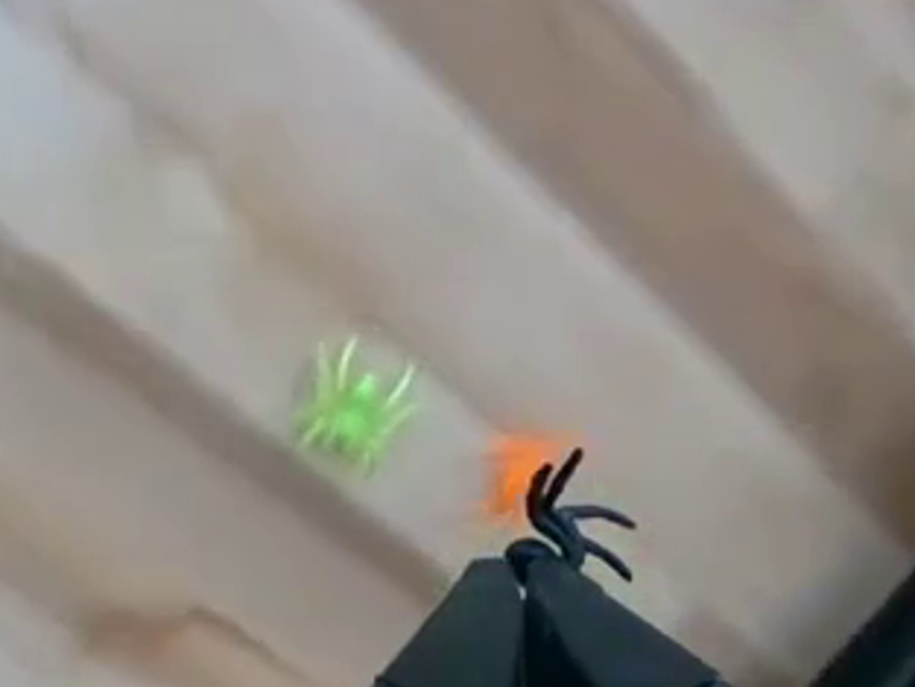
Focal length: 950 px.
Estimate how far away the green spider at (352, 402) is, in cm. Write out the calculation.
Physical size ≈ 2.3 cm
Edges: (317, 387), (401, 423)
Size in pixels = √((401 − 317)² + (423 − 387)²) = 91 px
Distance = focal length × physical size / size in pixels = 950 × 2.3 / 91 = 24.0 cm
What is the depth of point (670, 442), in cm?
26.2
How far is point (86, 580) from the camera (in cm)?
23.7
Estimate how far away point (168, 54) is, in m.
0.210
